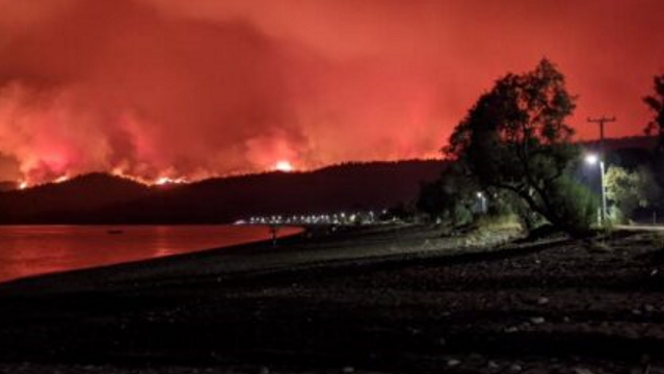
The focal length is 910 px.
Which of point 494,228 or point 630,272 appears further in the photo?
point 494,228

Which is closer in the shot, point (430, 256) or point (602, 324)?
point (602, 324)

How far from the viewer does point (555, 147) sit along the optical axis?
49.7 meters

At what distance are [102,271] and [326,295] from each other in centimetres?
3582

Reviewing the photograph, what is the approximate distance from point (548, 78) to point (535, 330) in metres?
34.0

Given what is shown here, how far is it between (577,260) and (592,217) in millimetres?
20709

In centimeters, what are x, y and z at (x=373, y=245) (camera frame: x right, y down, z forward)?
(307, 440, 7007)

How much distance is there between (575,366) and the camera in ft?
42.7

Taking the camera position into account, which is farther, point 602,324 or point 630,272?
point 630,272

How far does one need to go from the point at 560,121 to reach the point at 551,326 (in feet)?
109

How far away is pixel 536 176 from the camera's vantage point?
50529mm

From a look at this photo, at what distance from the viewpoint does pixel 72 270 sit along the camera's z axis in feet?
216

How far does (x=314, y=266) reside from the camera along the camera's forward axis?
1784 inches

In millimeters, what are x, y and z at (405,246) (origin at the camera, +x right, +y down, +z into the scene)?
(4875, 3963, 62247)

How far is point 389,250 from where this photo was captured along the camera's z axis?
5759cm

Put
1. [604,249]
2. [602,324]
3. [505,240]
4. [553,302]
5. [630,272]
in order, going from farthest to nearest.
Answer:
[505,240] → [604,249] → [630,272] → [553,302] → [602,324]

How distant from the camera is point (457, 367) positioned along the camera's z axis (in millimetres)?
13810

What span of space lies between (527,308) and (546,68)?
101ft

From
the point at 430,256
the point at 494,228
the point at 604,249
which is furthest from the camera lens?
the point at 494,228

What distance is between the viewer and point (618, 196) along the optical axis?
66.4m

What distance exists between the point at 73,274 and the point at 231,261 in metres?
10.3

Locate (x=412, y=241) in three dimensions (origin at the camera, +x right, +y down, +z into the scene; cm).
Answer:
(605, 413, 7120)

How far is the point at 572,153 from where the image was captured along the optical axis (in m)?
49.0
